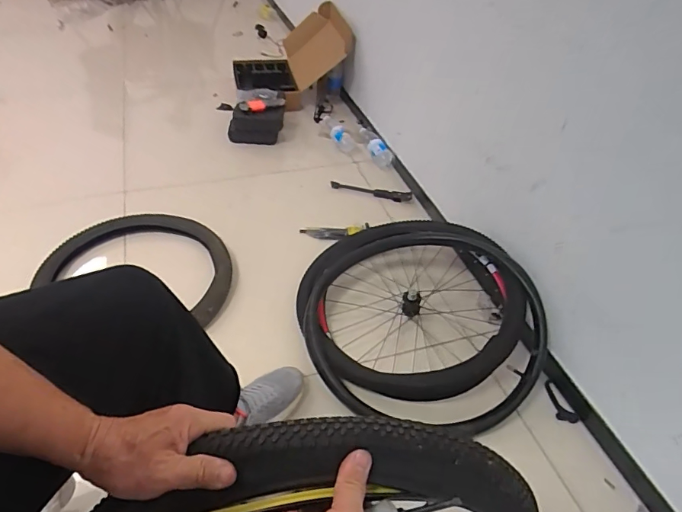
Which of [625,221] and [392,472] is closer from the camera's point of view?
[392,472]

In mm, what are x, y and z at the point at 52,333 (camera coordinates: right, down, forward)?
(-394, 106, 596)

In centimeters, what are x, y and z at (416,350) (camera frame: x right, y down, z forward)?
(17.6, 22.3, 108.1)

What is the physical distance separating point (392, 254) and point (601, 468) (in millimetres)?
661

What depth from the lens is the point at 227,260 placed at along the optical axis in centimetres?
121.7

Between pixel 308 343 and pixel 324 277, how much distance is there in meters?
0.195

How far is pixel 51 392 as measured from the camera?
363 millimetres

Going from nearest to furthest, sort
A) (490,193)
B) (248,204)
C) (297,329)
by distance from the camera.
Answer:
(297,329) → (490,193) → (248,204)

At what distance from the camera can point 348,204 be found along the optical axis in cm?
148.2

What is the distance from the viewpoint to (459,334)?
1.083 meters

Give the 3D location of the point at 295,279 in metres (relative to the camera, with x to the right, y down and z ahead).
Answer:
(-0.124, 0.062, 1.205)

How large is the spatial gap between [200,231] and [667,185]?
106.2 centimetres

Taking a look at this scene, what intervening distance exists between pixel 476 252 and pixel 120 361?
0.812m

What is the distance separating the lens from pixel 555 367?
3.337ft

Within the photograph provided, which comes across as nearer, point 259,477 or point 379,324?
point 259,477

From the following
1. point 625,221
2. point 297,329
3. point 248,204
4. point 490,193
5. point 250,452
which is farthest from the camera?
point 248,204

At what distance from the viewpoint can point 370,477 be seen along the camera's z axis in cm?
40.0

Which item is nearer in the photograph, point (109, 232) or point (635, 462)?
point (635, 462)

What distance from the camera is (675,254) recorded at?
0.751 meters

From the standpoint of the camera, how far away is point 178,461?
38.1 centimetres

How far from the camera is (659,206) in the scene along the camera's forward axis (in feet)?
2.457

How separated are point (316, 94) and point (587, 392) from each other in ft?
5.006

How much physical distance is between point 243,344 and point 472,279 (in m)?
0.574
